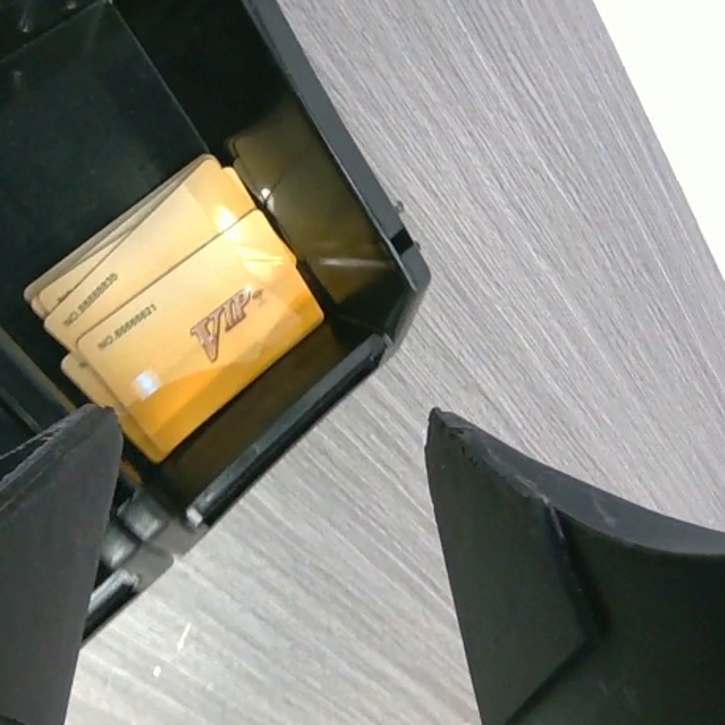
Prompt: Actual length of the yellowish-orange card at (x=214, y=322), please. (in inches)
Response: 3.4 inches

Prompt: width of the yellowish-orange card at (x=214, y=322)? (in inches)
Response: 2.1 inches

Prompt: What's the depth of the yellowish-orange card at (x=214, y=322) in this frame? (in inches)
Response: 9.3 inches

